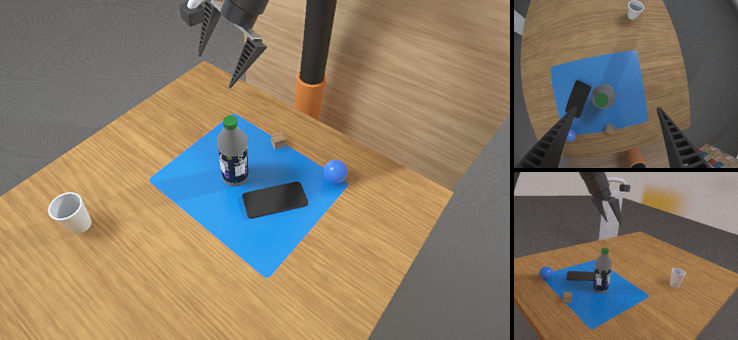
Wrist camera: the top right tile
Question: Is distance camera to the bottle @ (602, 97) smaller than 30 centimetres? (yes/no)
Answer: yes

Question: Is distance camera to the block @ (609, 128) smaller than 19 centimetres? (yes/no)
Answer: no

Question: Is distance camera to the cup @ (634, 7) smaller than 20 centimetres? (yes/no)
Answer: no

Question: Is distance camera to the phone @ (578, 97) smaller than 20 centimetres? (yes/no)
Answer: no

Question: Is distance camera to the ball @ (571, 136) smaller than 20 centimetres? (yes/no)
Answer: no

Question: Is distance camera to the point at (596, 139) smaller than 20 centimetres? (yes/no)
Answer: no

